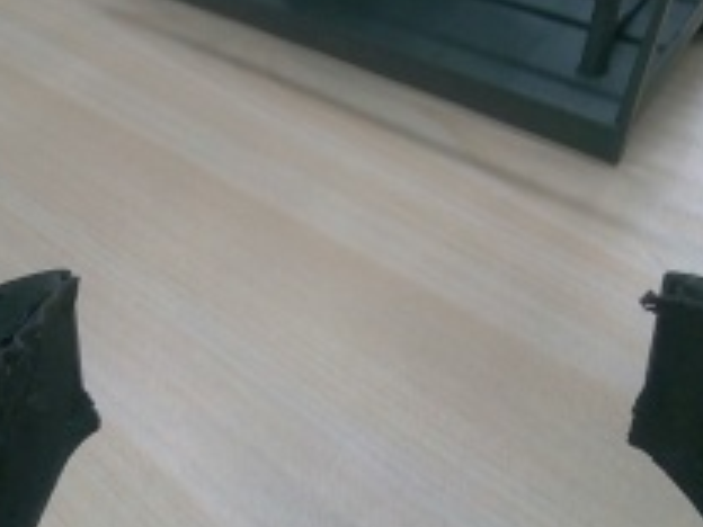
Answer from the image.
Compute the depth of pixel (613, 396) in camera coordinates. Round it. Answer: Pixel (613, 396) sits 18cm from the camera.
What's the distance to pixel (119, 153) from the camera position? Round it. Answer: In camera coordinates, pixel (119, 153) has a depth of 25cm.
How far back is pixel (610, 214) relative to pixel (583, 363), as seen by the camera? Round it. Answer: The depth offset of pixel (610, 214) relative to pixel (583, 363) is 4cm.
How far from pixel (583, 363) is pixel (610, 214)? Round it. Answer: As the crow flies, pixel (610, 214) to pixel (583, 363) is 6cm.
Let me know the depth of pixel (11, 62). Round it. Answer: From the viewpoint of this photo, pixel (11, 62) is 29cm away.
